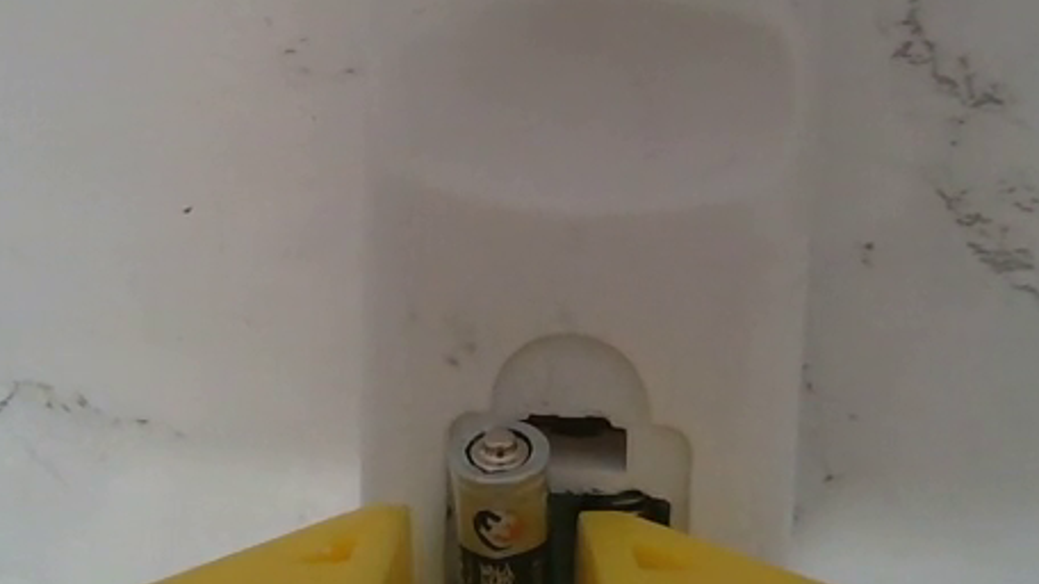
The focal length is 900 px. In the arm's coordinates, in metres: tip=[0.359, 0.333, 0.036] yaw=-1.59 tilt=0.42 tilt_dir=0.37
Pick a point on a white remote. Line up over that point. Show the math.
White remote: at (584, 224)
Spot straight below the gripper: (497, 554)
Error right in the image ≈ 0.008 m
Error up in the image ≈ 0.034 m
Image right, in the arm's axes = (cos(yaw), sin(yaw)) = (cos(-1.59), sin(-1.59)) = (-0.019, -1.000)
Image up, in the arm's axes = (-sin(yaw), cos(yaw)) = (1.000, -0.019)
Move = error right × image right + error up × image up = 0.008 × (-0.019, -1.000) + 0.034 × (1.000, -0.019) = (0.034, -0.009) m
New position = tip + move = (0.359, 0.333) + (0.034, -0.009) = (0.393, 0.324) m
Distance to move = √(0.034² + (-0.009)²) = 0.035 m
Lined up to begin with (within 0.02 m)? 0.035 ≥ 0.02, so no
